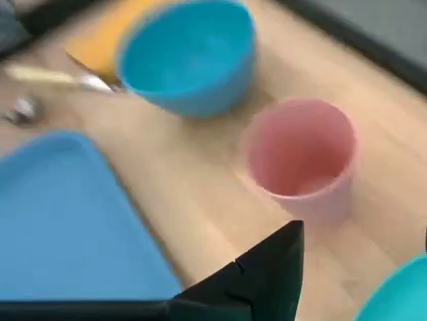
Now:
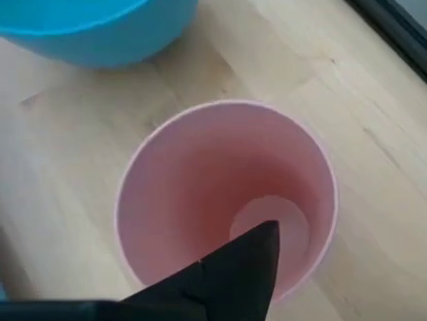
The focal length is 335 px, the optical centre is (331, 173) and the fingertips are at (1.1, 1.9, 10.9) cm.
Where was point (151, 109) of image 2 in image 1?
[232, 139]
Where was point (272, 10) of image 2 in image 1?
[303, 65]
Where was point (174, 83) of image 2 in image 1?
[245, 121]
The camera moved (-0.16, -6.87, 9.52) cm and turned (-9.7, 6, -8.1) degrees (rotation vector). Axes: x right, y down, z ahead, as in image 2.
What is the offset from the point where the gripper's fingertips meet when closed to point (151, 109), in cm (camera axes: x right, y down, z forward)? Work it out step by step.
In image 1: (232, 139)
Lens distortion: small
Without the rotation = (232, 139) rotated by (9.7, -6, 8.1) degrees = (199, 60)
Shift in y = 60 - 109 = -49 px
Pixels from centre = 60 - 173 = -113 px
Depth = (focal length · move down - pixels from centre · move ahead) / shift = (335 · (-6.87) - (-113) · 9.52) / (-49) = (-2301.45 - (-1075.76)) / (-49) = -1225.69 / (-49) = 25.0 cm
Right of the camera = (x - centre x) · depth / focal length = (151 - 331) · 25.0 / 335 = -13.4 cm
Down from the camera = (y - centre y) · depth / focal length = (109 - 173) · 25.0 / 335 = -4.8 cm
From the fingertips = (right, down, depth) - fingertips = (-13.4, -4.8, 25.0) - (1.1, 1.9, 10.9) = (-14.5, -6.7, 14.1) cm
Between the fingers? no
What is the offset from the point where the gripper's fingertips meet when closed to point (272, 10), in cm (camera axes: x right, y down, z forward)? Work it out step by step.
In image 1: (303, 65)
Lens distortion: small, but the shift is too small to rely on once the turn is undone
Depth ≈ 27.6 cm
Right of the camera = (x - centre x) · depth / focal length = (272 - 331) · 27.6 / 335 = -4.9 cm
Down from the camera = (y - centre y) · depth / focal length = (10 - 173) · 27.6 / 335 = -13.4 cm
From the fingertips = (right, down, depth) - fingertips = (-4.9, -13.4, 27.6) - (1.1, 1.9, 10.9) = (-6.0, -15.3, 16.7) cm
Between the fingers? no
